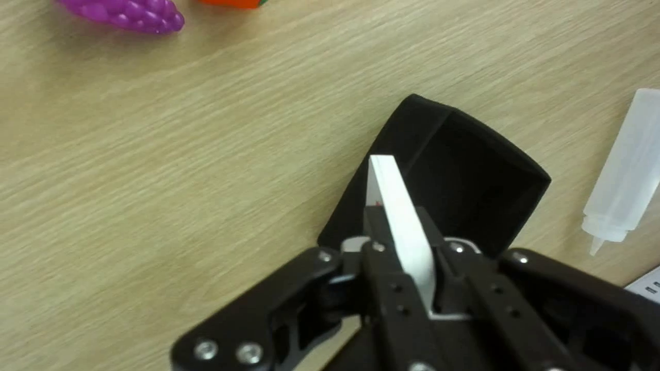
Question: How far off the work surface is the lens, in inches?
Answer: About 11.9 inches

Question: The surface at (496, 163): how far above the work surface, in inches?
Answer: About 0.7 inches

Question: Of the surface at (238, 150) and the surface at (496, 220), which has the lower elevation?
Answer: The surface at (238, 150)

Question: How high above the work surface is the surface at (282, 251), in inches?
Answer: About 0.0 inches

